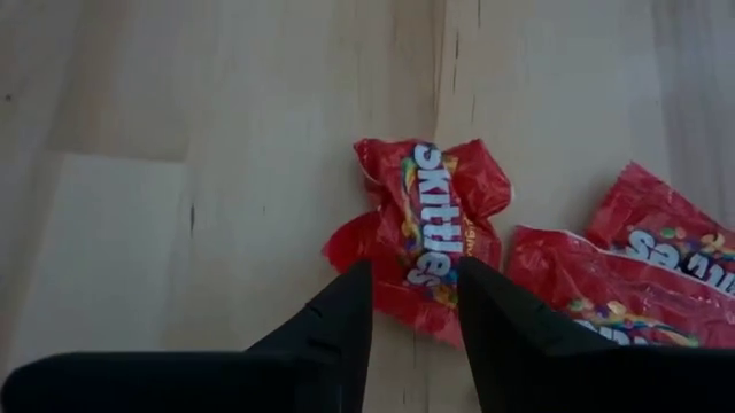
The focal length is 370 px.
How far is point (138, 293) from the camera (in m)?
0.123
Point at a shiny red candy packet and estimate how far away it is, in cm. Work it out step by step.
Position in the image: (438, 189)
Endpoints: (393, 314), (442, 153)
Span in the image = √((442 − 393)² + (314 − 153)²) = 168 px
Actual span ≈ 5.8 cm
Depth = focal length × actual span / span in the image = 370 × 5.8 / 168 = 12.8 cm
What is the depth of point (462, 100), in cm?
15.7
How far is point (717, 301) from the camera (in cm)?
12.7
